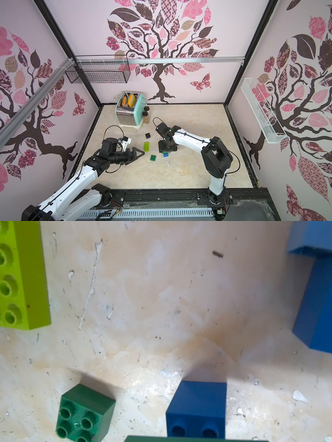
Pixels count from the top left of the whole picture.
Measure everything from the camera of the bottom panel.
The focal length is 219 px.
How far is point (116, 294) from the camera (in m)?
0.143
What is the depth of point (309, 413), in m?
0.142
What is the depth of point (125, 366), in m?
0.157
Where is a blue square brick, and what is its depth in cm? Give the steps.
Pixel: (197, 409)
Endpoints: (167, 408), (225, 410)
Size in pixels = √((225 - 167)² + (410 - 408)²) = 58 px
True size ≈ 3.1 cm
Depth = focal length × true size / size in pixels = 219 × 3.1 / 58 = 11.7 cm
